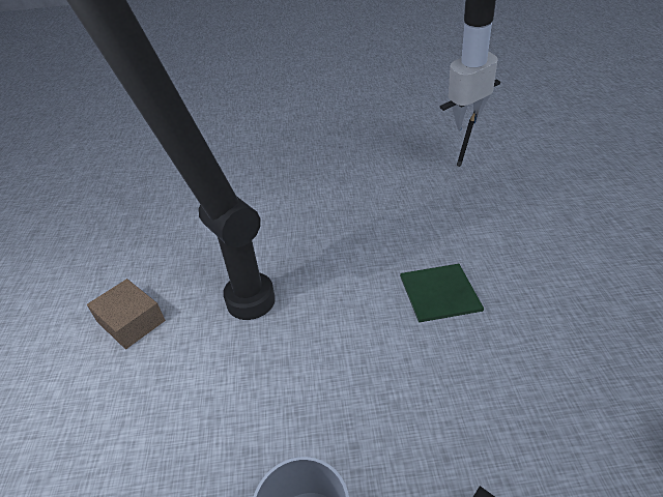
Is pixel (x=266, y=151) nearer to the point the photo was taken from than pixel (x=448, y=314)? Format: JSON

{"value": false}

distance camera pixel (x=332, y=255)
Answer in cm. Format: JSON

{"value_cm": 81.8}

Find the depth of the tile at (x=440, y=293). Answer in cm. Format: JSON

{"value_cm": 72.5}

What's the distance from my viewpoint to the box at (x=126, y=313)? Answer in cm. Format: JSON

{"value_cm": 68.8}

